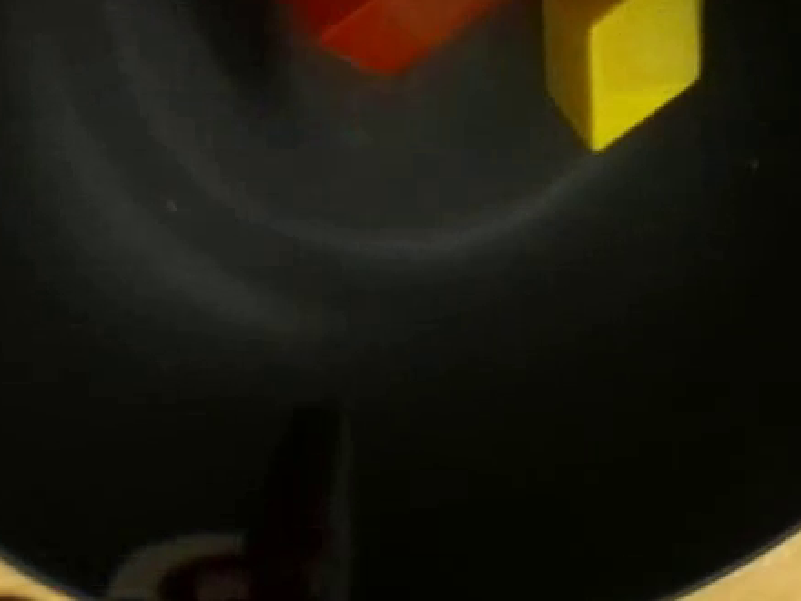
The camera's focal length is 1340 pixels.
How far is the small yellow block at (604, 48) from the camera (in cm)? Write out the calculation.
Real span ≈ 2.4 cm
Edge pixels: (544, 50), (701, 47)
Span in pixels = √((701 − 544)² + (50 − 47)²) = 157 px
Depth = focal length × real span ÷ span in pixels = 1340 × 2.4 ÷ 157 = 20.5 cm
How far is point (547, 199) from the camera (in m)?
0.23
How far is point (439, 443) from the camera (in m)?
0.22
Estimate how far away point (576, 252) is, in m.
0.23
